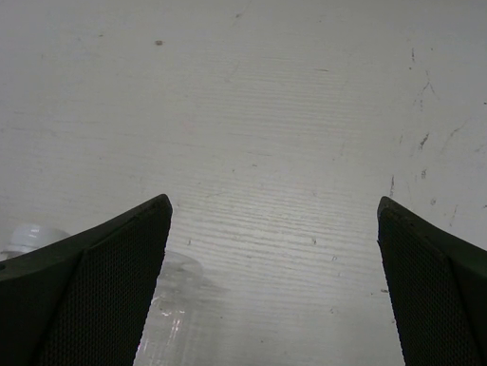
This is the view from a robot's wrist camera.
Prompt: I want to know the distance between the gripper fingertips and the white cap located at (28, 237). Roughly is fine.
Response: roughly 6 inches

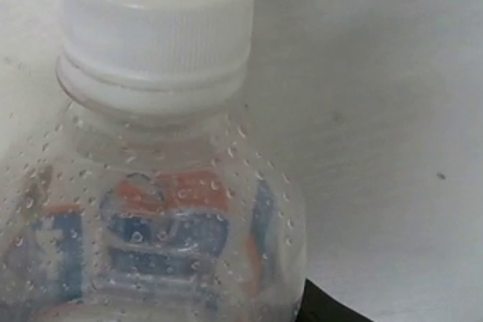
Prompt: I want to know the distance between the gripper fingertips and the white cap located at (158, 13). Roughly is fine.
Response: roughly 3 inches

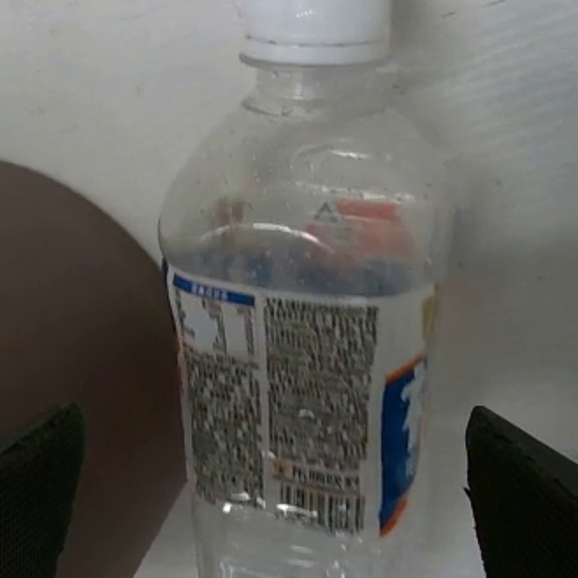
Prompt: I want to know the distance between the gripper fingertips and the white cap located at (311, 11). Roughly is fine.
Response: roughly 3 inches

